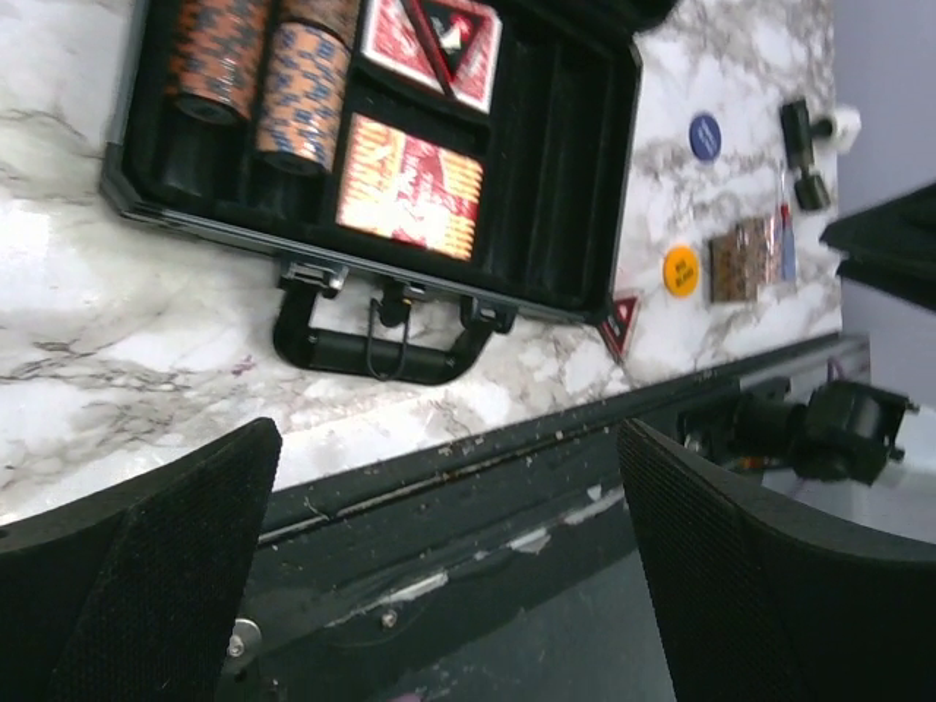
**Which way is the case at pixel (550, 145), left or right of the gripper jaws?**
right

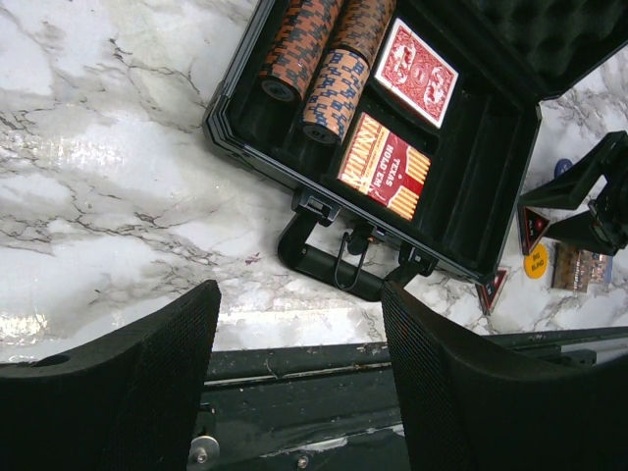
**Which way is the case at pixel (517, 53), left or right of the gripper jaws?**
right

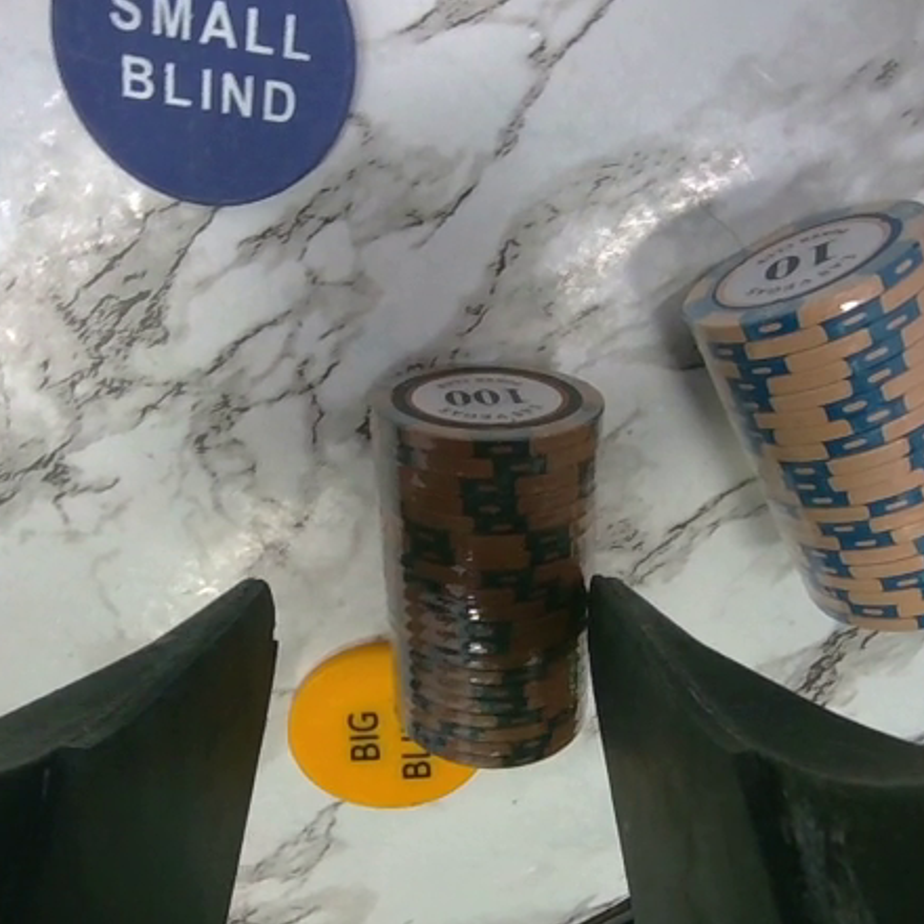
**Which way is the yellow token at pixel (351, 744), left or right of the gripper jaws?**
left

